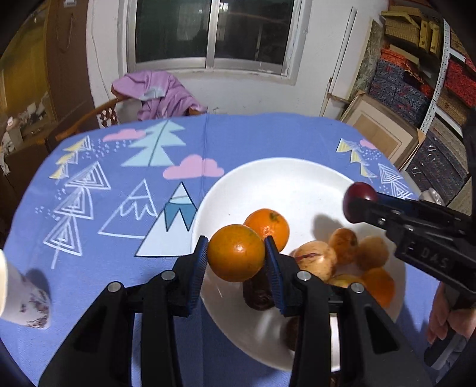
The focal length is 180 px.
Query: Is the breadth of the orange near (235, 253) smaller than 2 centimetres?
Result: no
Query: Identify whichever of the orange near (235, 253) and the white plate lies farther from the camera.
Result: the white plate
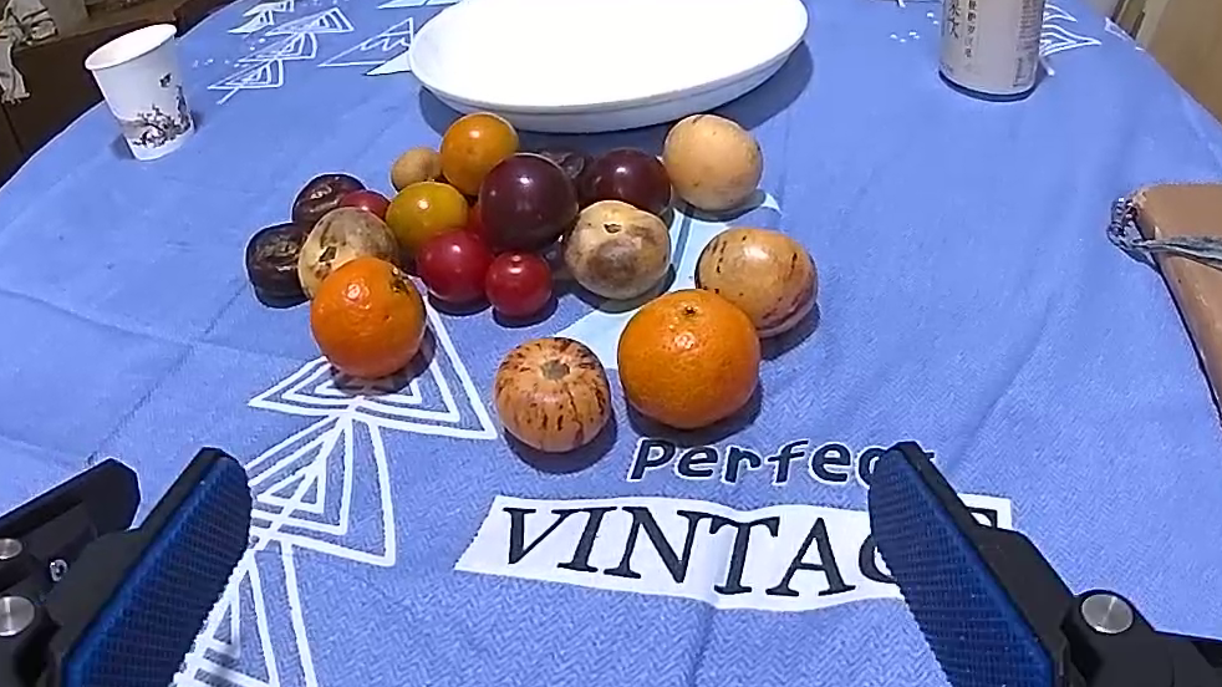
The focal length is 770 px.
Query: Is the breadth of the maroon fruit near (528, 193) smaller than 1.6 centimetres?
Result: no
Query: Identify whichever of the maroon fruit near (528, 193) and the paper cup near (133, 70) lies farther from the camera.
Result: the paper cup
